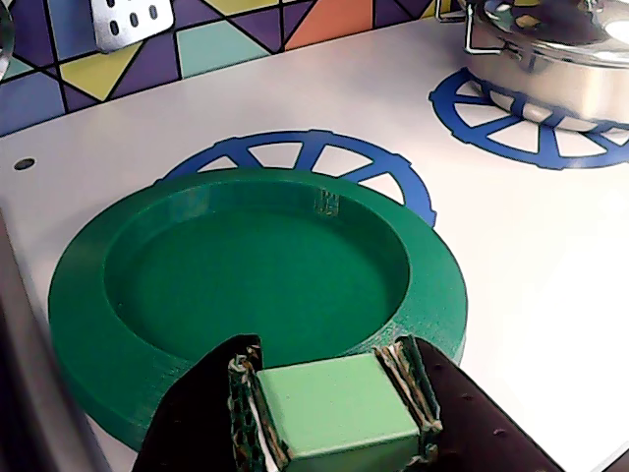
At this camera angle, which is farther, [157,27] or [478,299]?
[157,27]

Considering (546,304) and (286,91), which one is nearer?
(546,304)

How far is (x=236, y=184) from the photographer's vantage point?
220mm

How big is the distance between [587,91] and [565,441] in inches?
6.31

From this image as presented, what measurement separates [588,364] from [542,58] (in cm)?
14.0

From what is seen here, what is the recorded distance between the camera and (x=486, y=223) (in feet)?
0.735

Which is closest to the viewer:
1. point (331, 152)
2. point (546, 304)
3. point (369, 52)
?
point (546, 304)

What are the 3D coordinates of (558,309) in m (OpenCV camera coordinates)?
(0.066, 0.023, 0.188)

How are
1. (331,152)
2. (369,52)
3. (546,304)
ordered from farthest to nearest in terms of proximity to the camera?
(369,52), (331,152), (546,304)

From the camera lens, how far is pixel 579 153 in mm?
263

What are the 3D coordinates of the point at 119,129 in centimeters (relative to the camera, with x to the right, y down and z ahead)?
(-10.0, -4.7, 29.0)

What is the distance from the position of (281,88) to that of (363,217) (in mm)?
139

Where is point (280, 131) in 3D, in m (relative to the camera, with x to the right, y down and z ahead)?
(-0.025, -0.045, 0.282)

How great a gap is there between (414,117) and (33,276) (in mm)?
174

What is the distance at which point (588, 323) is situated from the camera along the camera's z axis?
0.183 meters

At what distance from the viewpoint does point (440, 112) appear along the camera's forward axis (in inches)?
11.66

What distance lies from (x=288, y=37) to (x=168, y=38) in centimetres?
7.2

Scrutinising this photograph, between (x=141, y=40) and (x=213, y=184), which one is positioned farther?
(x=141, y=40)

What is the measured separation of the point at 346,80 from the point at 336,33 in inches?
2.43

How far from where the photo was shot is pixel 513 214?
228 millimetres

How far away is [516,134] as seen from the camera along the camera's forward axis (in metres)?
0.278

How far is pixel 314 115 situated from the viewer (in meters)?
0.295

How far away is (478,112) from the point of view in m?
0.295
